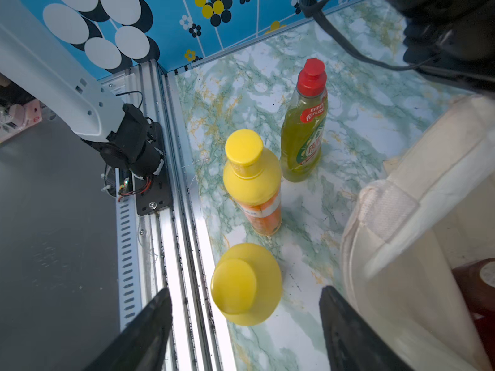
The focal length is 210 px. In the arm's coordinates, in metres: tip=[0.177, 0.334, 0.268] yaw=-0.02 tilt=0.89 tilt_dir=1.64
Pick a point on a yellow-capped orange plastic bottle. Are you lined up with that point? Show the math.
Yellow-capped orange plastic bottle: at (252, 168)
Where the gripper would land if it went straight down: (246, 296)
Offset right in the picture ~ 0.004 m
Offset up in the picture ~ 0.082 m
Picture right, in the arm's axes = (cos(yaw), sin(yaw)) = (cos(-0.02), sin(-0.02)) = (1.000, -0.020)
Picture up, in the arm's axes = (-sin(yaw), cos(yaw)) = (0.020, 1.000)
Move = offset right * picture right + offset up * picture up = 0.004 * (1.000, -0.020) + 0.082 * (0.020, 1.000) = (0.006, 0.082) m
New position = tip + move = (0.177, 0.334) + (0.006, 0.082) = (0.183, 0.416) m
Length of the move = sqrt(0.006**2 + 0.082**2) = 0.082 m
Lined up (within 0.02 m)? 0.082 >= 0.02, so no
